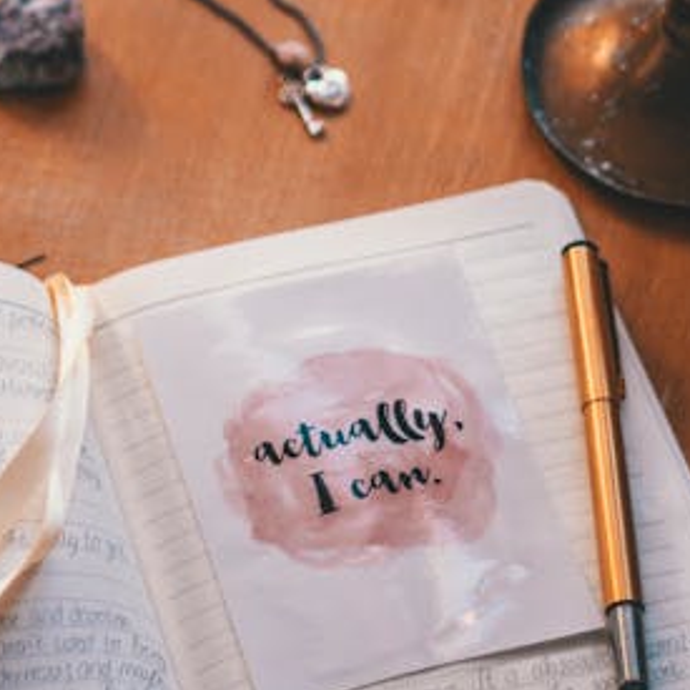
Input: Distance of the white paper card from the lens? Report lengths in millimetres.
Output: approx. 870 millimetres
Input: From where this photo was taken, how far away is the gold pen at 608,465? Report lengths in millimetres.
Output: approx. 864 millimetres
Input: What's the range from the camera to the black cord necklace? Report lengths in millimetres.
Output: approx. 965 millimetres
